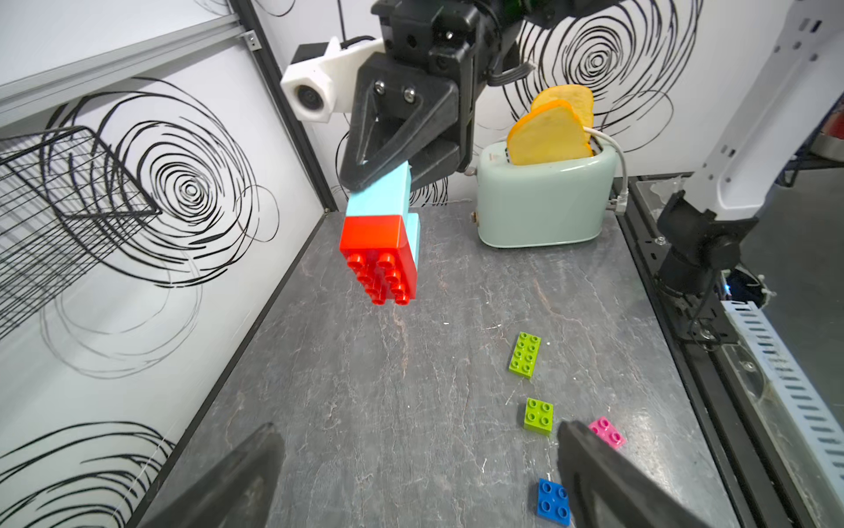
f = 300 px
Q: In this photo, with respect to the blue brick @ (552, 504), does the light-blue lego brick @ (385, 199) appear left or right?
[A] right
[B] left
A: [B] left
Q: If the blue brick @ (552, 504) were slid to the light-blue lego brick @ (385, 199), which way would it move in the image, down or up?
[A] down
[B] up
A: [B] up
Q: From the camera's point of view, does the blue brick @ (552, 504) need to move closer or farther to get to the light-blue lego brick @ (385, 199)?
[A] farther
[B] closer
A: [B] closer
